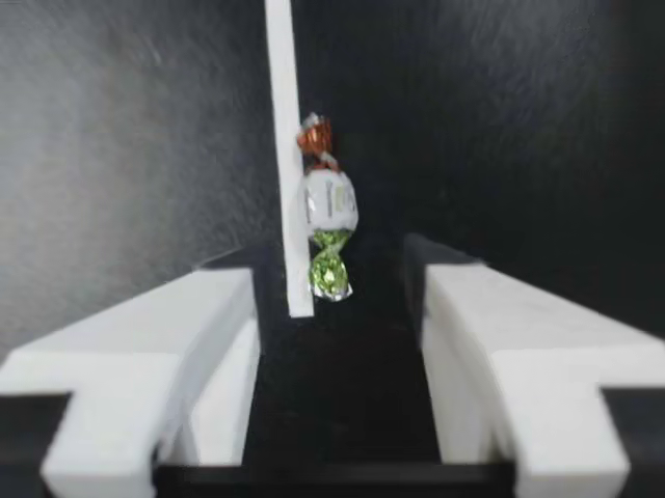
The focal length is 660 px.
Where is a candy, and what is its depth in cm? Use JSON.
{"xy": [328, 196], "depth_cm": 22.9}
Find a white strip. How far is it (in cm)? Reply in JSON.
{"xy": [292, 119], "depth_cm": 24.1}
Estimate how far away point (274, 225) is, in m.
0.239
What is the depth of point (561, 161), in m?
0.239
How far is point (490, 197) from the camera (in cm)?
23.8
